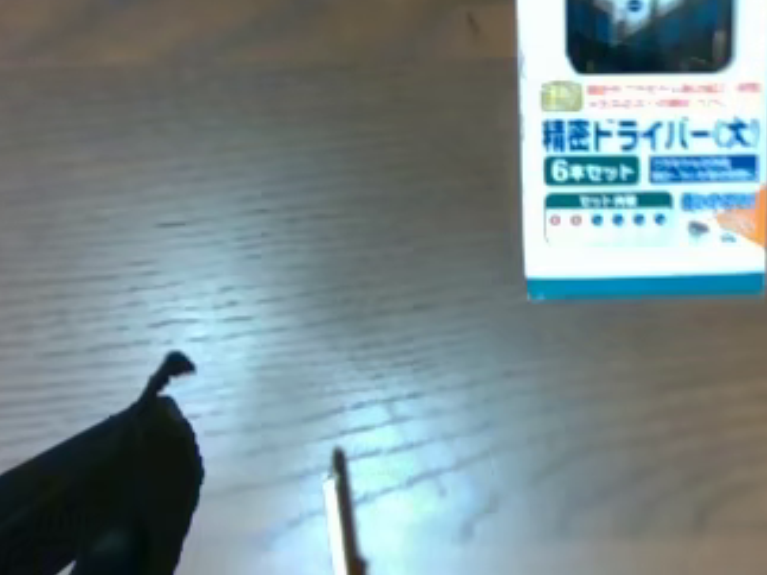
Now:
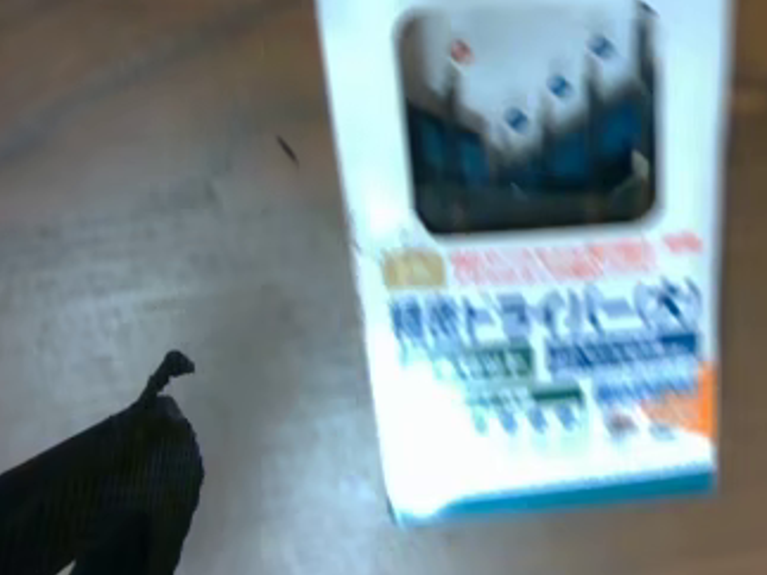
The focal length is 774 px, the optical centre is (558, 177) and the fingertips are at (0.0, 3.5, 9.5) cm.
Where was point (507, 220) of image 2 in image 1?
[626, 68]
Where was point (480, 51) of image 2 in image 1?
out of view
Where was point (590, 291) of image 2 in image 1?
[683, 122]
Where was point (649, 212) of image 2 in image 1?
[726, 66]
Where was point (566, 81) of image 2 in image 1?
out of view
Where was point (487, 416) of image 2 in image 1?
[603, 213]
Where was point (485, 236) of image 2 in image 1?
[612, 76]
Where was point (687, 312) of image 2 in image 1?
[749, 140]
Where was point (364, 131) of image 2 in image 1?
out of view
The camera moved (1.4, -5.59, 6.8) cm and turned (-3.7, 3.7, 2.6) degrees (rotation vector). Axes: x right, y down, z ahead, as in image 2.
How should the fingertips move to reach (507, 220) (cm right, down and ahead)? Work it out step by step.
Match in image 1: (626, 68)
Lens distortion: small
With the camera's turn undone = (626, 68) rotated by (3.7, -3.7, -2.6) degrees = (570, 15)
Parallax in y = 15 − 220 = -205 px
Pixels from centre = 15 − 177 = -162 px
Depth = (focal length × move down − pixels from centre × move ahead) ÷ parallax = (774 × (-5.59) − (-162) × 6.8) ÷ (-205) = (-4326.66 − (-1101.6)) ÷ (-205) = -3225.06 ÷ (-205) = 15.7 cm
Right of the camera = (x − centre x) × depth ÷ focal length = (507 − 558) × 15.7 ÷ 774 = -1.0 cm
Down from the camera = (y − centre y) × depth ÷ focal length = (220 − 177) × 15.7 ÷ 774 = 0.9 cm
Offset = (right, down, depth) − fingertips = (-1.0, 0.9, 15.7) − (0.0, 3.5, 9.5) = (-1.0, -2.6, 6.2) cm
Between the fingers? no
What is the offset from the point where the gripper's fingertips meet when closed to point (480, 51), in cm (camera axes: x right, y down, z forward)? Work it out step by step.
Match in image 1: out of view, so can't triangulate
Estimated depth ≈ 14.6 cm
Right of the camera = (x − centre x) × depth ÷ focal length = (480 − 558) × 14.6 ÷ 774 = -1.5 cm
Down from the camera = (y − centre y) × depth ÷ focal length = (51 − 177) × 14.6 ÷ 774 = -2.4 cm
Offset = (right, down, depth) − fingertips = (-1.5, -2.4, 14.6) − (0.0, 3.5, 9.5) = (-1.5, -5.9, 5.1) cm
Between the fingers? no
